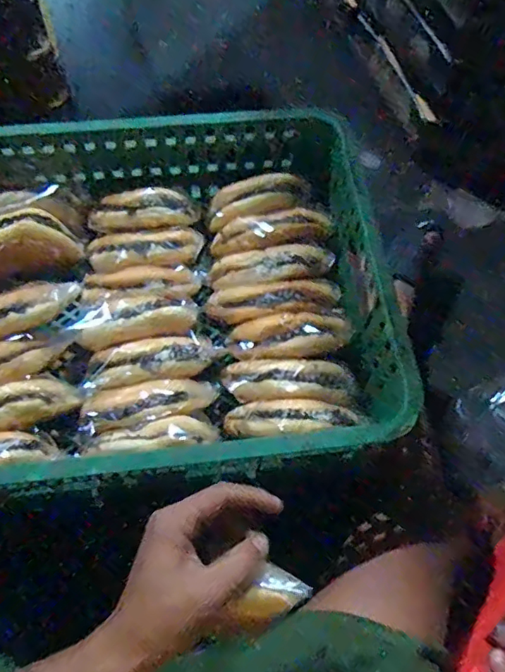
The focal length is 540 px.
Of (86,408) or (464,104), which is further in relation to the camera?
(464,104)

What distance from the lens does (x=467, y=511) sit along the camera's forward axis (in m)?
0.69

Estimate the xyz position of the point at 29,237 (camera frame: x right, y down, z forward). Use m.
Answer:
(-0.276, -0.122, 0.670)

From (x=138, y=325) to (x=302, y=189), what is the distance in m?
0.28

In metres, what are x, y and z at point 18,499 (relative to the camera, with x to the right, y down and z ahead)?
(-0.230, 0.161, 0.531)

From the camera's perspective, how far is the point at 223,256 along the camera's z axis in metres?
0.67

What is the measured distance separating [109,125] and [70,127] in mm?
48

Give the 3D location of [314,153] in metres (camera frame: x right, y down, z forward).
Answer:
(0.088, -0.258, 0.766)

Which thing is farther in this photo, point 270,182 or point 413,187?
point 413,187

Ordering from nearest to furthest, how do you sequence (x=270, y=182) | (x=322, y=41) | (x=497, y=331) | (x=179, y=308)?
(x=179, y=308), (x=270, y=182), (x=497, y=331), (x=322, y=41)

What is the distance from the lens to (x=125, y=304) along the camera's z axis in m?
0.61

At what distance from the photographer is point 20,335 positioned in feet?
1.93

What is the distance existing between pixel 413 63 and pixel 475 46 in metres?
0.13

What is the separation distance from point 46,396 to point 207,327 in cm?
20.6

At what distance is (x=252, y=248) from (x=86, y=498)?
0.34 meters

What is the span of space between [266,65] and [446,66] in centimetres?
64.7

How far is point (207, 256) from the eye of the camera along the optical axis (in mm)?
701

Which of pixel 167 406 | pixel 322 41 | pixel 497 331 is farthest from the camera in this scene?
pixel 322 41

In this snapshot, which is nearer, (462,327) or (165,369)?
(165,369)

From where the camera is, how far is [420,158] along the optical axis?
1095 millimetres

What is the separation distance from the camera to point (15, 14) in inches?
41.49

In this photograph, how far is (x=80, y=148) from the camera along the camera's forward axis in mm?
672

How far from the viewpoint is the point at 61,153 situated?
0.68m
